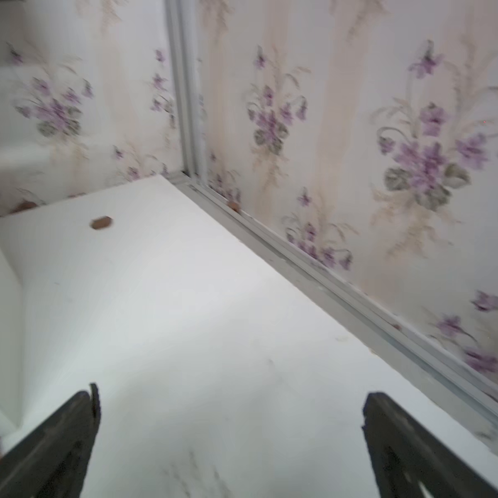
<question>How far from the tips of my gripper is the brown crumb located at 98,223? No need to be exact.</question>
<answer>About 16 inches.</answer>
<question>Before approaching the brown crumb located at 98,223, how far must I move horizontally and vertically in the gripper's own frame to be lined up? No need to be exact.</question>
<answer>Left 8 inches, down 3 inches.</answer>
